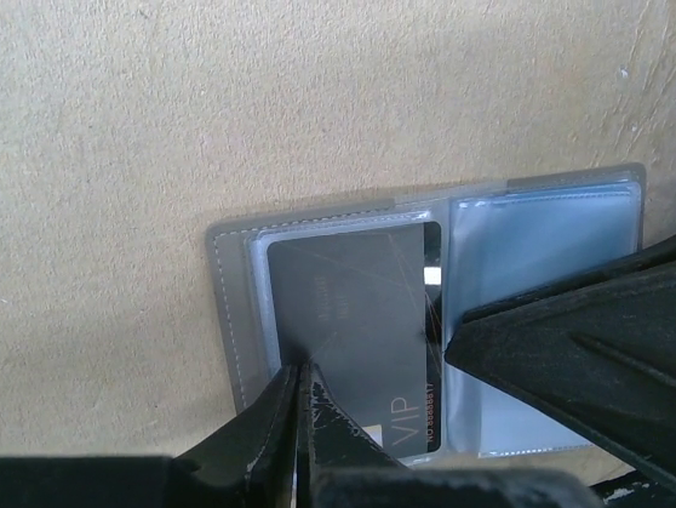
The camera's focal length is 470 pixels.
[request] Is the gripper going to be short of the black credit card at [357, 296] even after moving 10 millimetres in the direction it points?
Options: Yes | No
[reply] Yes
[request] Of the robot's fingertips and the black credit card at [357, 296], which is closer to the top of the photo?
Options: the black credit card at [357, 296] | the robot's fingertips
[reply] the black credit card at [357, 296]
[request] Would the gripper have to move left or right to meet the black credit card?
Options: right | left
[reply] right
